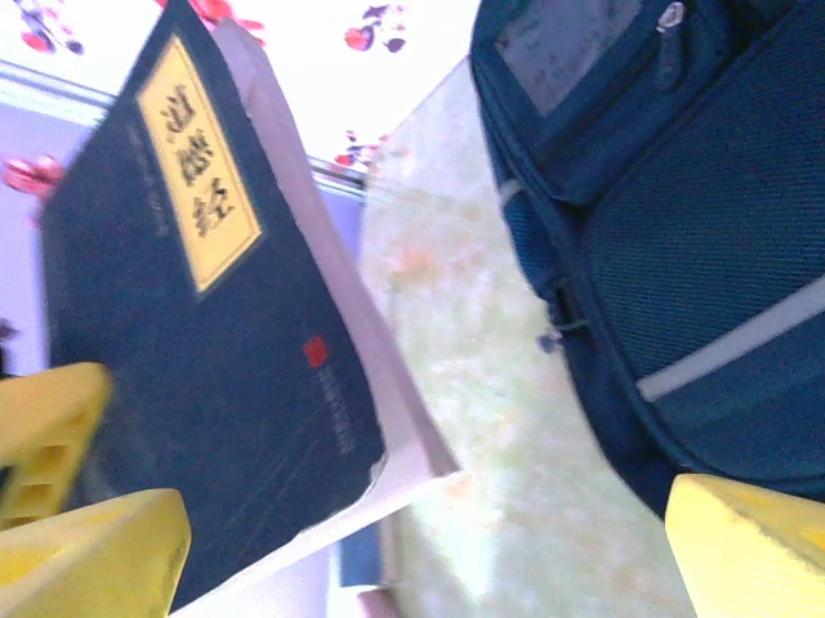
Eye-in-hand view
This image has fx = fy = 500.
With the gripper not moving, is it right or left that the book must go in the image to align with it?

right

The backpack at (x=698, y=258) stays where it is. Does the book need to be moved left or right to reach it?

right

